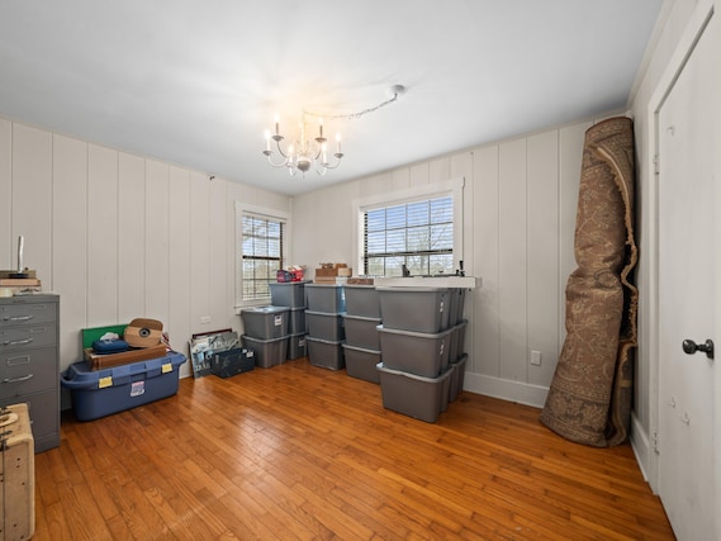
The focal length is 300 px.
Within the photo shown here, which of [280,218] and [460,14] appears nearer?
[460,14]

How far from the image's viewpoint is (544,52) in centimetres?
187

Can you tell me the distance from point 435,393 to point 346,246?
246 cm

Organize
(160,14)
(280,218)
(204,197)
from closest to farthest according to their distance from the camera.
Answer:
(160,14)
(204,197)
(280,218)

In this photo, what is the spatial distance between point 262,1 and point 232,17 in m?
0.20

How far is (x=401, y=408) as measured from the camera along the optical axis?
2683 mm

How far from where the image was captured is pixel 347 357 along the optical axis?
144 inches

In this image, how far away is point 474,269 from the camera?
3271mm

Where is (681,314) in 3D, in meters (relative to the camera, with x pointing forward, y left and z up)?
(1.44, -1.48, -0.21)

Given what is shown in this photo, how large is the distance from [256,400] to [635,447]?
9.94ft

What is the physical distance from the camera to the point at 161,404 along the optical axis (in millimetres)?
2784

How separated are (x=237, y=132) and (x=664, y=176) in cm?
311

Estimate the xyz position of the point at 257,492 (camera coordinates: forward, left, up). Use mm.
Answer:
(1677, 597, -1280)

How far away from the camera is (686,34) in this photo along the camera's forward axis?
4.36 feet

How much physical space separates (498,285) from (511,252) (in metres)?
0.36

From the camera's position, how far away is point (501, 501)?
1.67 m

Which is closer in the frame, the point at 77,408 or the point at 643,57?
the point at 643,57

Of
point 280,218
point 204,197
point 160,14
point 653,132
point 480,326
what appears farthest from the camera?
point 280,218

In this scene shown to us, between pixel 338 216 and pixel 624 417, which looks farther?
pixel 338 216

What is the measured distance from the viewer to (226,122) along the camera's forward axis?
258 cm

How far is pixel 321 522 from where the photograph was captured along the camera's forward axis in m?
1.48

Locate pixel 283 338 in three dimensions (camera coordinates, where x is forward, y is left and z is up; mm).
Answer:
(4168, 1116, -980)

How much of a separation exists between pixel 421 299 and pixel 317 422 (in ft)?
4.50
